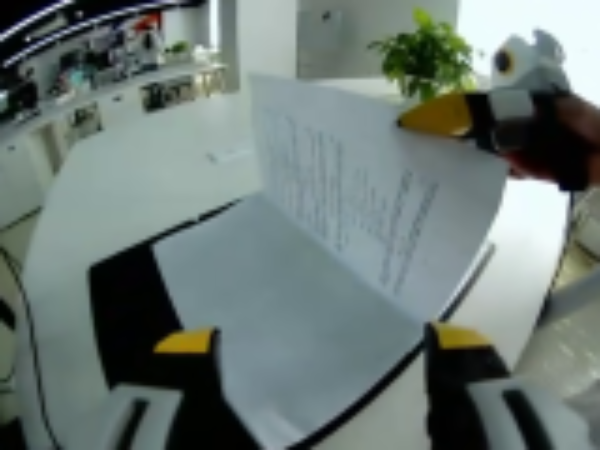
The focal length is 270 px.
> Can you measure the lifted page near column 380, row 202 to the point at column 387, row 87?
1153 millimetres
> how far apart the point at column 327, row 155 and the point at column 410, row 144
88 millimetres
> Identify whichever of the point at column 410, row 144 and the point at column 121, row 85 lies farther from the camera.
the point at column 121, row 85
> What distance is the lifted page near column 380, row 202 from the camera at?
213 millimetres
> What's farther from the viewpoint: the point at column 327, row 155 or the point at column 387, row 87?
the point at column 387, row 87
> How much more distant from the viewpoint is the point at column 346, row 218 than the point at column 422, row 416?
95 millimetres
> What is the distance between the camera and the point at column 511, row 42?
133 millimetres
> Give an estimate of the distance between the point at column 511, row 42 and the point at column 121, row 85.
2856 millimetres
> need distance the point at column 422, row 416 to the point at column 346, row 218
203 millimetres
